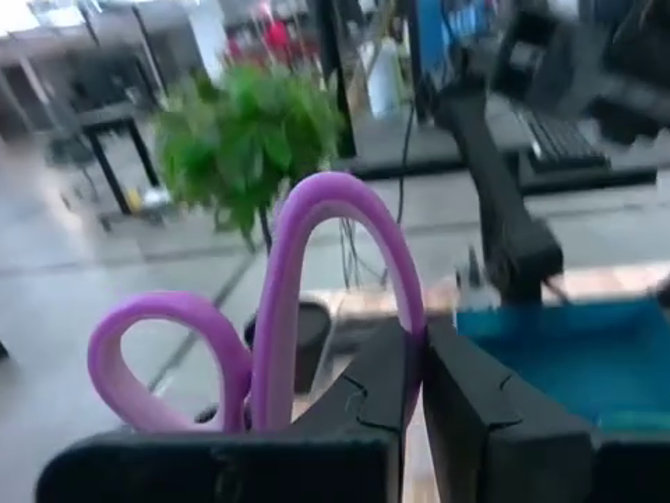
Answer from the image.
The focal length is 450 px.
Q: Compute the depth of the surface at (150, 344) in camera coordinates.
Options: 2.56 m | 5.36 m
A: 2.56 m
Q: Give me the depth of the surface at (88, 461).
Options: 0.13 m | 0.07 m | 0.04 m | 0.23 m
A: 0.04 m
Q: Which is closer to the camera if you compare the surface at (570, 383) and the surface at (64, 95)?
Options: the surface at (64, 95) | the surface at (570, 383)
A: the surface at (570, 383)
